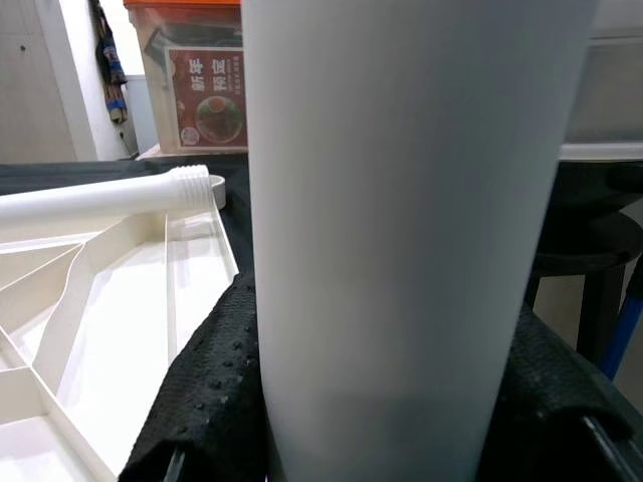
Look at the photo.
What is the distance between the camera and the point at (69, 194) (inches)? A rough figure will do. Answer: 15 in
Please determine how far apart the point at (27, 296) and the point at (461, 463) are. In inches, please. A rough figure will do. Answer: 12 in
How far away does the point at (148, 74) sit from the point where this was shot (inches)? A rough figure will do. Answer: 30 in
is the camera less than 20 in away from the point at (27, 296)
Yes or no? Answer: yes
